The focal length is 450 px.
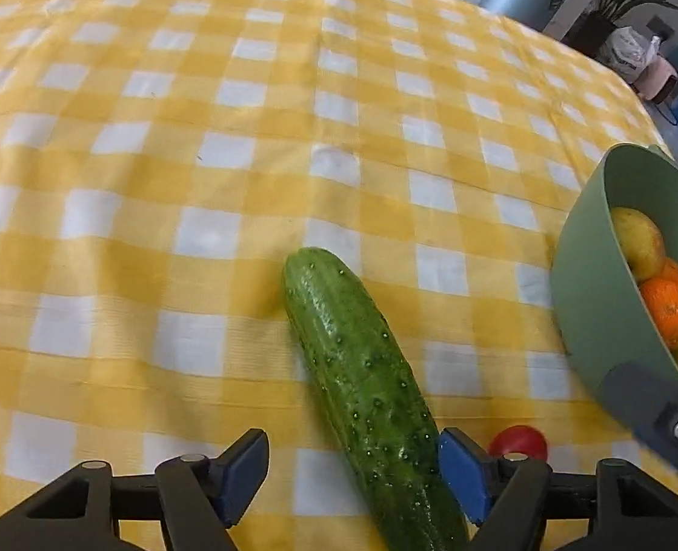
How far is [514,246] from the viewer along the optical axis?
265mm

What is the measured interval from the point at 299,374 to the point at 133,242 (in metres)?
0.099

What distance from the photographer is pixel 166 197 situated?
215 millimetres

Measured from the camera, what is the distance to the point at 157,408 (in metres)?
0.165

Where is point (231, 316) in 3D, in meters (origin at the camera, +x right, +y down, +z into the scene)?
(-0.047, 0.017, 0.194)

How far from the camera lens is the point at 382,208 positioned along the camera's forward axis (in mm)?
249

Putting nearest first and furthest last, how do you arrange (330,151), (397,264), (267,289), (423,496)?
(423,496) < (267,289) < (397,264) < (330,151)

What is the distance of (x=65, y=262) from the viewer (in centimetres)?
18.3

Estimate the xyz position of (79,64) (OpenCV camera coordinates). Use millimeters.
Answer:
(-176, -150, 249)

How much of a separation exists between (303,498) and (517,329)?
0.145m

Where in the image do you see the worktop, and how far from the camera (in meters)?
(168, 167), 0.224 meters

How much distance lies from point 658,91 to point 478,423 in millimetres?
2176

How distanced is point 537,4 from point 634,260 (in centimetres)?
142.0

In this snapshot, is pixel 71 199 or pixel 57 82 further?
pixel 57 82

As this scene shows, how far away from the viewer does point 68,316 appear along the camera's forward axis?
0.566ft

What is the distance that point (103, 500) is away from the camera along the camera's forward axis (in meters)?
0.070

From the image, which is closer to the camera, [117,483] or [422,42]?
[117,483]

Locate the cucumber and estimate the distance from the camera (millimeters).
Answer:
(368, 392), 146 millimeters

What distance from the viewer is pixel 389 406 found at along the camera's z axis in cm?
14.4
